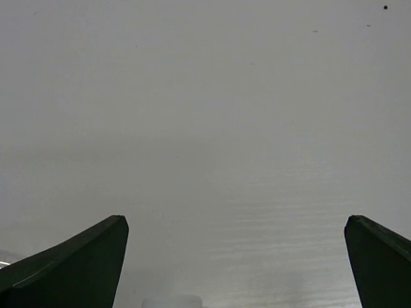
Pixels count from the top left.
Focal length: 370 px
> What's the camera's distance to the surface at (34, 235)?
~233 millimeters
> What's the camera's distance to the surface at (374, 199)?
~229 millimeters
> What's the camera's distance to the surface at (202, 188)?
~241 millimeters
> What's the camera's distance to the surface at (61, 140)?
~265 millimeters
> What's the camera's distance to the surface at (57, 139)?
~266 millimeters
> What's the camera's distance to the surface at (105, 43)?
~308 millimeters
